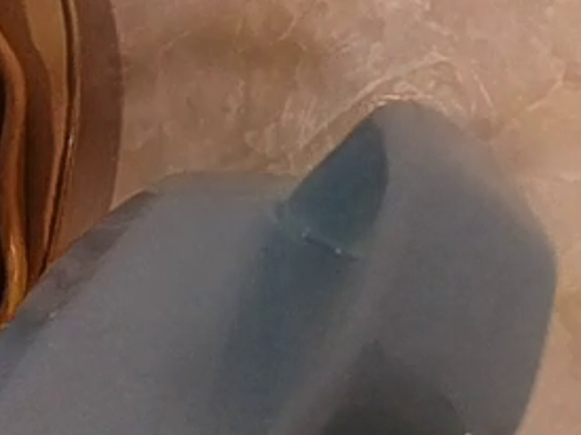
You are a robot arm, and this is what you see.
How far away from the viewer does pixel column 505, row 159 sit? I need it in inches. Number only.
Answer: 7.4
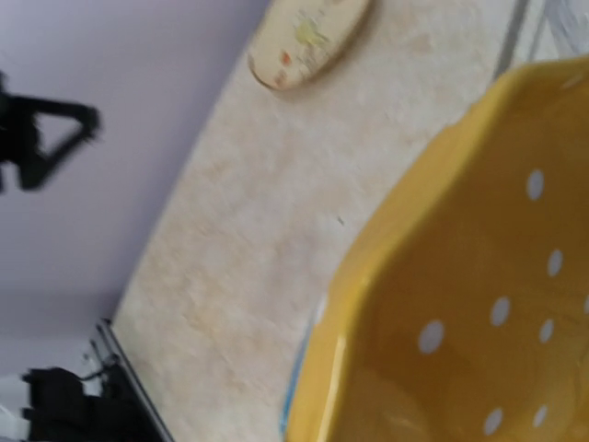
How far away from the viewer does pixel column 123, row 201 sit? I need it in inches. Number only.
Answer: 27.8
